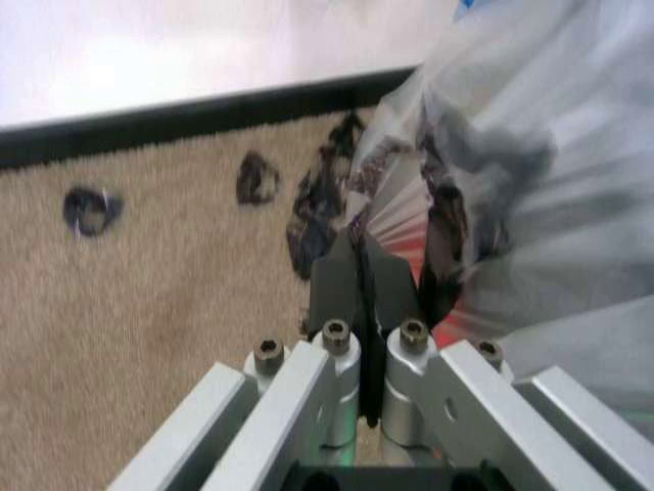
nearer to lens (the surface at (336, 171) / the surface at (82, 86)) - The surface at (82, 86)
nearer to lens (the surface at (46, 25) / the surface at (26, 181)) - The surface at (46, 25)
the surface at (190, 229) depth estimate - 41.9 cm
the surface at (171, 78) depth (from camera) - 38.8 cm
